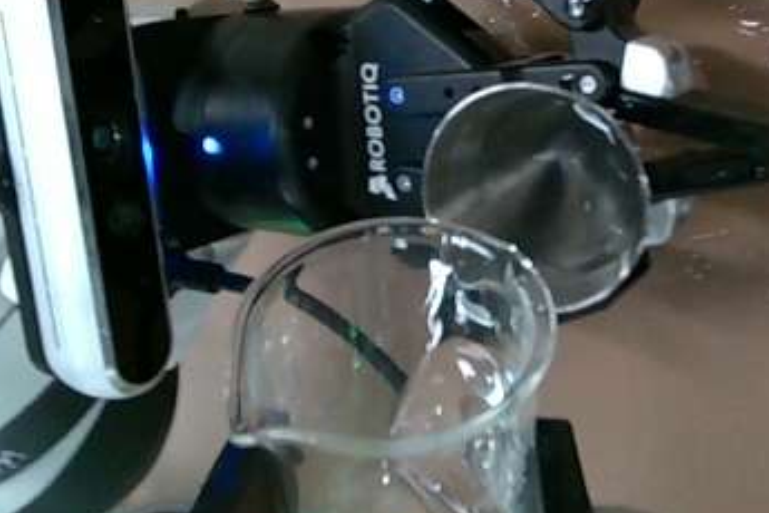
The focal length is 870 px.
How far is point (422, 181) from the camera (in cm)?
20.2
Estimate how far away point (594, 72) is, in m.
0.186
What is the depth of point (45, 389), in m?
0.240
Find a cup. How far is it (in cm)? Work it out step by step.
Location: (395, 337)
Edge pixels: (235, 424), (533, 445)
Apparent size = √((533 − 235)² + (445 − 424)²) = 299 px
True size ≈ 4.9 cm
Depth = focal length × true size / apparent size = 870 × 4.9 / 299 = 14.3 cm
